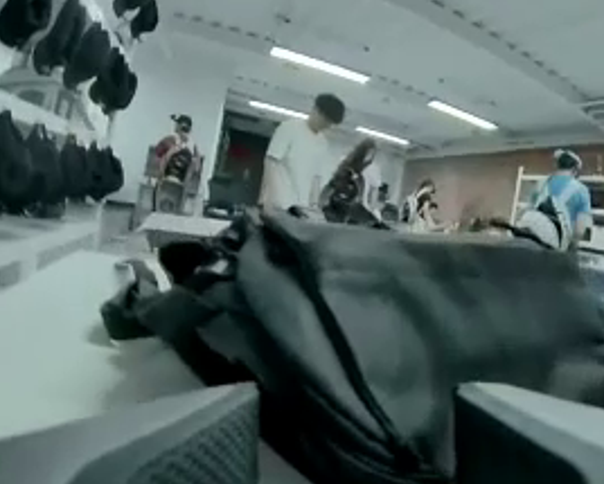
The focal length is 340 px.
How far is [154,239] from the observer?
1.599m

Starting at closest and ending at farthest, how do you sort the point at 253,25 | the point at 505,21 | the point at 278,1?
the point at 505,21 < the point at 278,1 < the point at 253,25

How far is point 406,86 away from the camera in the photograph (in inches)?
180.75

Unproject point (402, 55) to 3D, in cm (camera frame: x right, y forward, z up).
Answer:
(116.1, 365.4, 229.6)

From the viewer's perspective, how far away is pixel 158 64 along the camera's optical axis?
4667 mm

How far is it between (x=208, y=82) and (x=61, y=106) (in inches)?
162.34

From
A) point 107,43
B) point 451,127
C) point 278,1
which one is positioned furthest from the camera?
point 451,127

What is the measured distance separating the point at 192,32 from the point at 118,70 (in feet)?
10.633

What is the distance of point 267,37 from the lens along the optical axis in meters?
4.025

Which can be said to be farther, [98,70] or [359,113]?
[359,113]

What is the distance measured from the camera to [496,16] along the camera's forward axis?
2346mm

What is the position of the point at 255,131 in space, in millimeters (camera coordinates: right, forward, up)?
(-854, 5905, 1945)

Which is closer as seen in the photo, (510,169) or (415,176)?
(510,169)

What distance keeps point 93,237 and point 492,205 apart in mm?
4611

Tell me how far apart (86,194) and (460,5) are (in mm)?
3131

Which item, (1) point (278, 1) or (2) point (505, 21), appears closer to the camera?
(2) point (505, 21)

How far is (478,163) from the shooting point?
14.935 feet

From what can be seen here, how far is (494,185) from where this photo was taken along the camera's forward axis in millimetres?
4300

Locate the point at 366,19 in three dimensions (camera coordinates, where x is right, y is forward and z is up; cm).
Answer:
(59.7, 308.2, 233.8)

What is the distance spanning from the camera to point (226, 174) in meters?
5.935

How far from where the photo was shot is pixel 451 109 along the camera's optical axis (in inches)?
159.99

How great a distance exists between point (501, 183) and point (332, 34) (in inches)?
120.28

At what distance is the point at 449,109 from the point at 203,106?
3623mm
